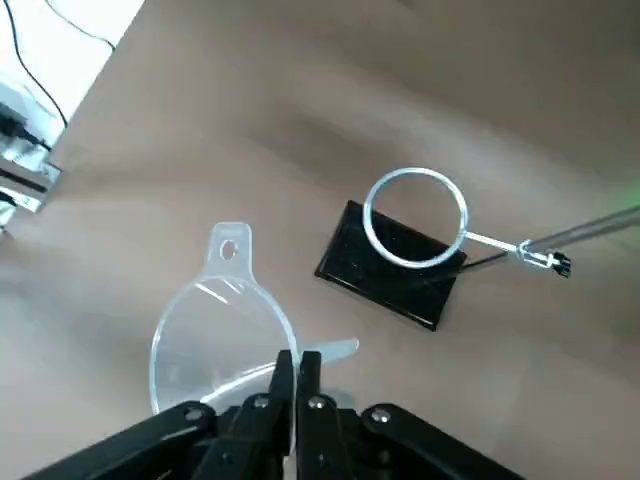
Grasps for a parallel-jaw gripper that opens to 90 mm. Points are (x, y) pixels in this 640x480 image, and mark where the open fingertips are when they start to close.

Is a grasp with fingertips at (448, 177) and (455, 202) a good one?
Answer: No

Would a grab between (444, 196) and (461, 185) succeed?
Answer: Yes

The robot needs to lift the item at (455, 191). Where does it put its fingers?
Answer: [[443, 195], [461, 185]]

